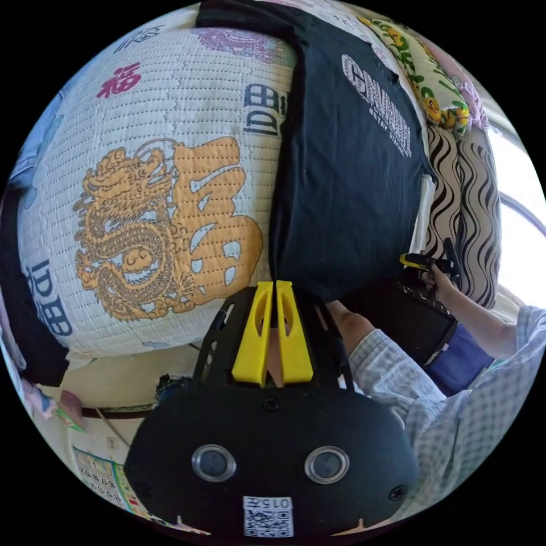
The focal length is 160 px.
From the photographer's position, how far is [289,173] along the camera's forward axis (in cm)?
15.0

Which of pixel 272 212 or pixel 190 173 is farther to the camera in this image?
pixel 272 212

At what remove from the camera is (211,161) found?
12.0 cm

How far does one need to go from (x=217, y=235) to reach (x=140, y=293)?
0.323 feet

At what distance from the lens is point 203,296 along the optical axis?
0.16 metres

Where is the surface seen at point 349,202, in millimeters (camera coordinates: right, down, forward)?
(120, -123, 223)

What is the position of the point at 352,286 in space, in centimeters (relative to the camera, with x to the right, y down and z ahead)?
(17.3, 1.8, 32.8)

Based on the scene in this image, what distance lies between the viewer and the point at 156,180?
10.2cm

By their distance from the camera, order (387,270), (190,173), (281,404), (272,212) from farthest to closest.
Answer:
1. (387,270)
2. (272,212)
3. (190,173)
4. (281,404)

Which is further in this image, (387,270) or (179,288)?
(387,270)

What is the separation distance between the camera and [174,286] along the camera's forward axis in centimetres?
14.2

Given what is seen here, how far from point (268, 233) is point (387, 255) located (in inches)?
14.64

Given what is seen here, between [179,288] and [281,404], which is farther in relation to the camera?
[179,288]

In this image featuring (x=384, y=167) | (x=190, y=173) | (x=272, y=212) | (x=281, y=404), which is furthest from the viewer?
(x=384, y=167)

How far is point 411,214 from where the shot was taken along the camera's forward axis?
0.40 m

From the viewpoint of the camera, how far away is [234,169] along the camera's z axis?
0.13 meters

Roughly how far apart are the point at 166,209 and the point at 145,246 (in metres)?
0.04

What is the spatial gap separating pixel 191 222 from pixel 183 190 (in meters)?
0.03

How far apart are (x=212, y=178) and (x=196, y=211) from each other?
1.42 inches

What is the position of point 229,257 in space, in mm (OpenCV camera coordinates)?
(-48, -22, 164)

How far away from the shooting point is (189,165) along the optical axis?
11.2cm

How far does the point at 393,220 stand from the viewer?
1.091 ft

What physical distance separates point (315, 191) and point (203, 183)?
0.443 ft
